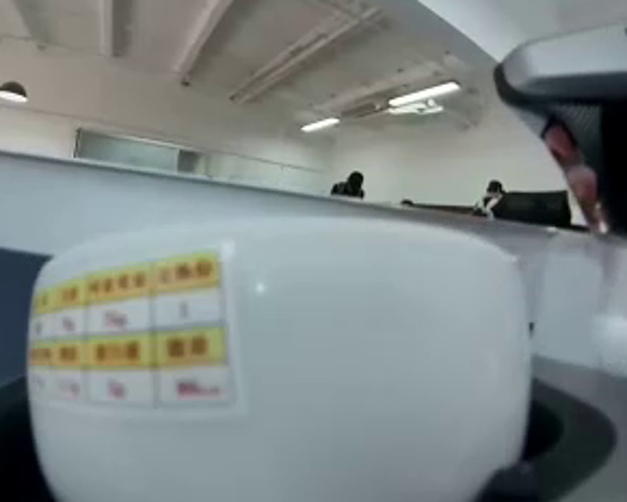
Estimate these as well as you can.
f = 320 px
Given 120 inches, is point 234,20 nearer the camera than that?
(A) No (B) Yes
(A)
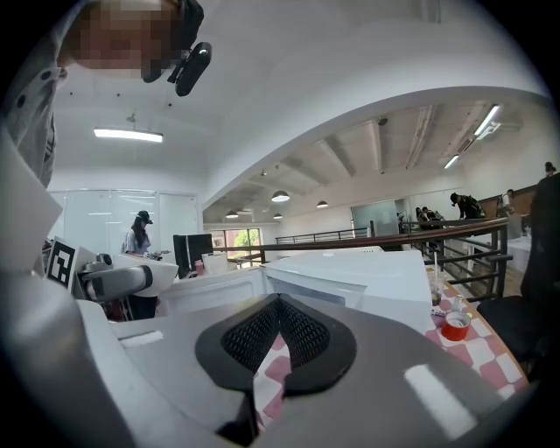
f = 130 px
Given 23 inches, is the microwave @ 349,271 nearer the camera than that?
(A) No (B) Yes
(B)
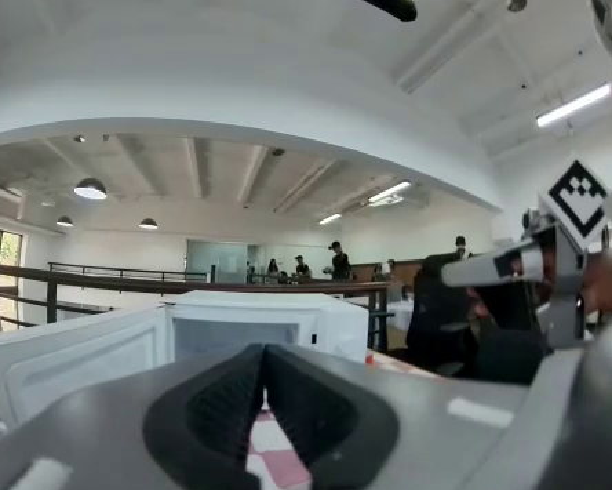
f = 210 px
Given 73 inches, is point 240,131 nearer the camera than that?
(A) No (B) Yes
(B)
